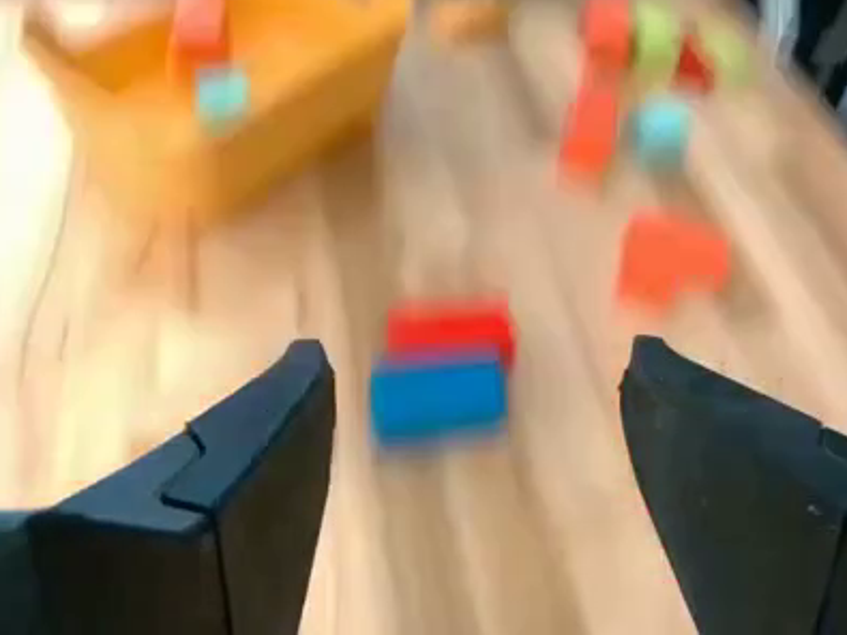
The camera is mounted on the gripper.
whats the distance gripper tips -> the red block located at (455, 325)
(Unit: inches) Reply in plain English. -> Measured from the fingertips, the red block located at (455, 325) is 9.2 inches away.
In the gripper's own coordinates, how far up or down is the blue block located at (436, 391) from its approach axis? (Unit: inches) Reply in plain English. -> The TCP, moving up or down in the gripper frame to center on the blue block located at (436, 391), needs to go 4.4 inches down.
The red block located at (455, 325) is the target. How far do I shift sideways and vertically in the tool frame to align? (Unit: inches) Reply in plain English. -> Aligning the claw with the red block located at (455, 325) in the gripper's own frame takes 0.4 inches to the right and 3.7 inches down.
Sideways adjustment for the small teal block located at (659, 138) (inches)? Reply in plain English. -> Lining my fingers up with the small teal block located at (659, 138) takes a sideways move of 6.0 inches to the right.
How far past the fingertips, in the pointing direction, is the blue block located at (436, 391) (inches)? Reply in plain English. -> The forward offset of the blue block located at (436, 391) from the gripper's fingertips along the approach axis is 7.1 inches.
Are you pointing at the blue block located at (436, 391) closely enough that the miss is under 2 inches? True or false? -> false
